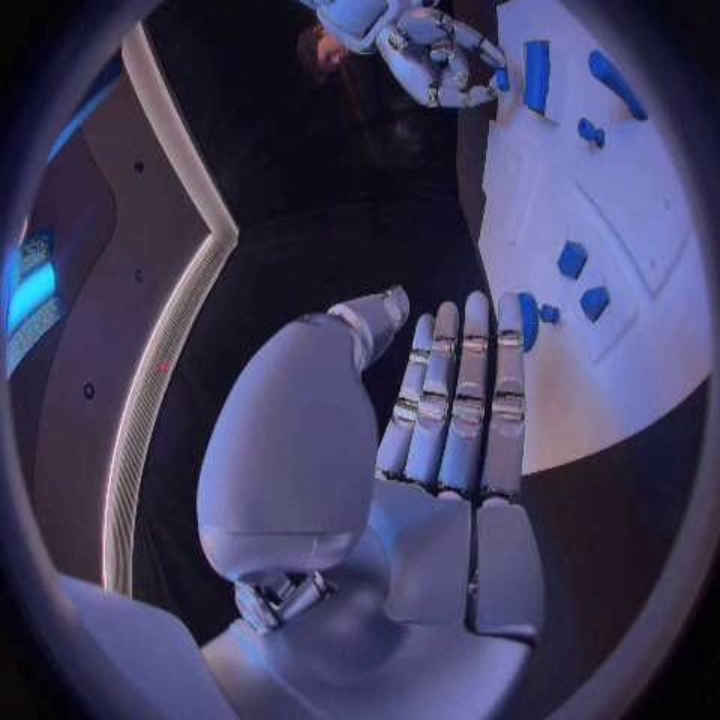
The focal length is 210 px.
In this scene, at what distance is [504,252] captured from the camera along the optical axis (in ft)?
0.843

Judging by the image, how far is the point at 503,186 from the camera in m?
0.225

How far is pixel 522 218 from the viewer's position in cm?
18.8

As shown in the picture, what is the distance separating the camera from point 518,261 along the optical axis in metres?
0.218

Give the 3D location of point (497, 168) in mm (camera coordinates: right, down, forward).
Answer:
(220, -249, 230)

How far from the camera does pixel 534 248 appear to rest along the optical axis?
173 millimetres

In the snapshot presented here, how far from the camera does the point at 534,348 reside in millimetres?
192

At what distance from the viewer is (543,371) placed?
172 millimetres

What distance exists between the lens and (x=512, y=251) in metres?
0.231

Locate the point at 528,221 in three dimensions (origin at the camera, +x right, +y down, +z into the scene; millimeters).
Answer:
(205, -136, 176)

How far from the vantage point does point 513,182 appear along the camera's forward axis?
0.628 ft
